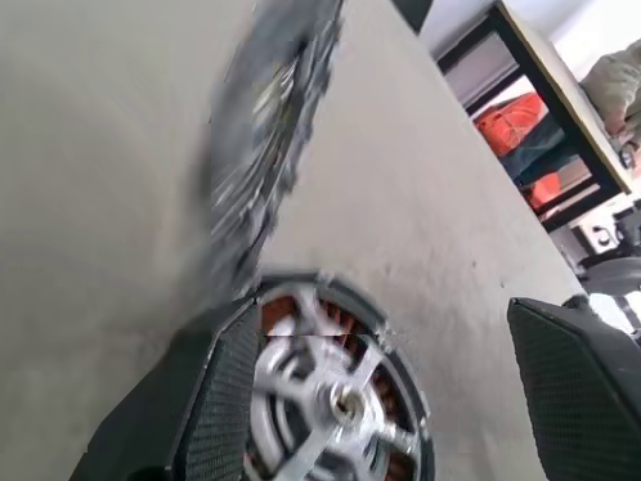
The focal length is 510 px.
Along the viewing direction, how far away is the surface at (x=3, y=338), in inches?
Roughly 4.7 in from the viewpoint.
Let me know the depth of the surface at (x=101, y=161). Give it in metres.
0.172 m or so.
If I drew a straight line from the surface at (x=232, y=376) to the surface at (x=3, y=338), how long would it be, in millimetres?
Straight line: 72 mm.
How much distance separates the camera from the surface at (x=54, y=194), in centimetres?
That's 15.2 cm.
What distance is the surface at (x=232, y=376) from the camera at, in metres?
Estimated at 0.082 m.
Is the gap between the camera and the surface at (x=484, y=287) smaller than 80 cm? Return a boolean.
true
